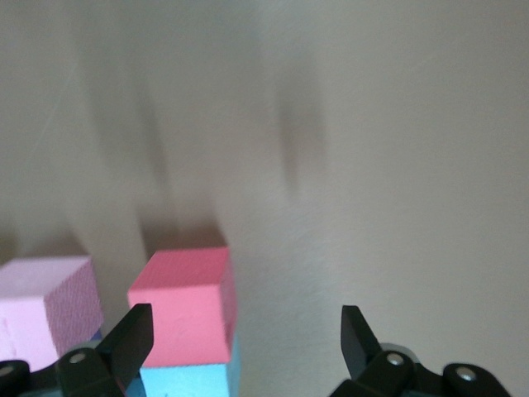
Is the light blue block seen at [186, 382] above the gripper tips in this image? no
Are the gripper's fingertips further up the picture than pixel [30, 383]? yes
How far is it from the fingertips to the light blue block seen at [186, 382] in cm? 8.6 centimetres
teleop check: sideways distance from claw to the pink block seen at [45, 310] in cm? left by 13.0 centimetres
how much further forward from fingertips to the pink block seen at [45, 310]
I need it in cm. 3.5 centimetres
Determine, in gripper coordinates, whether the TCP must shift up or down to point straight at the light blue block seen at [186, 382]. down
